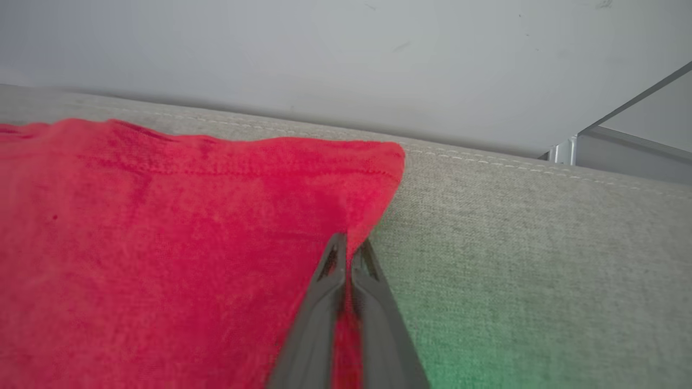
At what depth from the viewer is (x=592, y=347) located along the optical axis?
0.096 meters

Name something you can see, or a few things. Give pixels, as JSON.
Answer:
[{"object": "garment", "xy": [161, 242]}, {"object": "pale wall", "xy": [324, 54]}]

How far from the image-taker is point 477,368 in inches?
3.64

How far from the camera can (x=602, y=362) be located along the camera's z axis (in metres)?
0.096

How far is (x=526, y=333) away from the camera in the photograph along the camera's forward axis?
0.097 meters

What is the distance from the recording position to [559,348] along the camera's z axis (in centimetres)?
9.5
